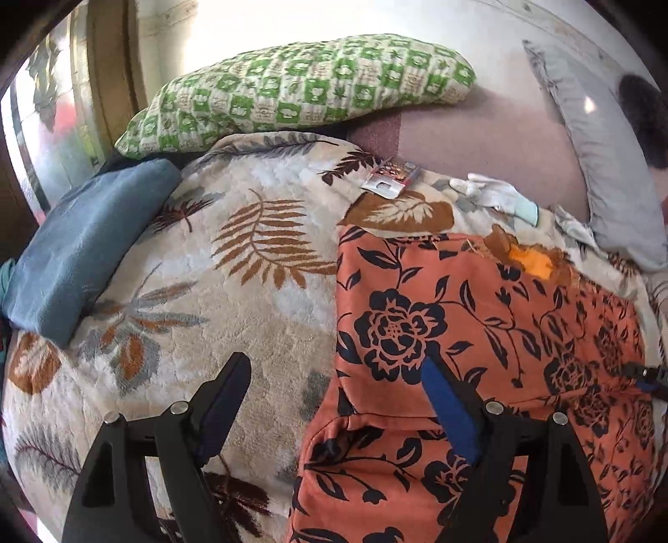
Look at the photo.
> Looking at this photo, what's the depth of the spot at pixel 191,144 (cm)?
35.3 centimetres
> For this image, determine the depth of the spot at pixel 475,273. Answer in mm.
218 millimetres
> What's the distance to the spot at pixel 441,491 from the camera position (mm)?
111 millimetres
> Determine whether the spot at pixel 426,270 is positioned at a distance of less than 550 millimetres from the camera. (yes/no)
yes
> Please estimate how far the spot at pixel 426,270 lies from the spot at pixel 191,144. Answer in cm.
43.3 centimetres
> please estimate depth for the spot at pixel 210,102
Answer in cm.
30.2 centimetres
